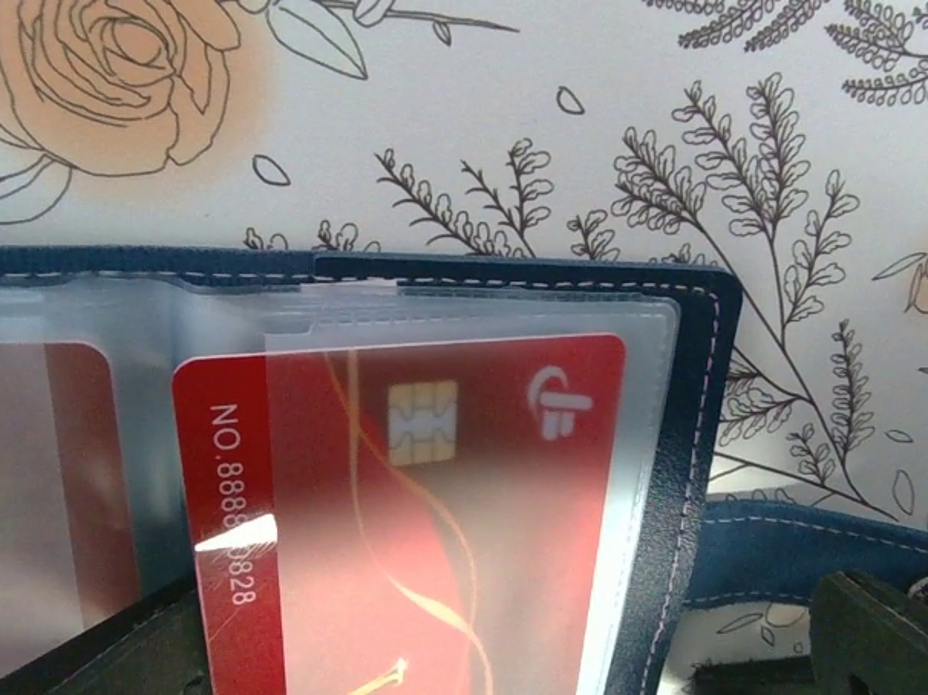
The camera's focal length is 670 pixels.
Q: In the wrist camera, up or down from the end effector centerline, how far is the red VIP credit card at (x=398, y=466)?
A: Up by 2.6 cm.
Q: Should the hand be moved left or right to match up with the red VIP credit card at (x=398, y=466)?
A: Left.
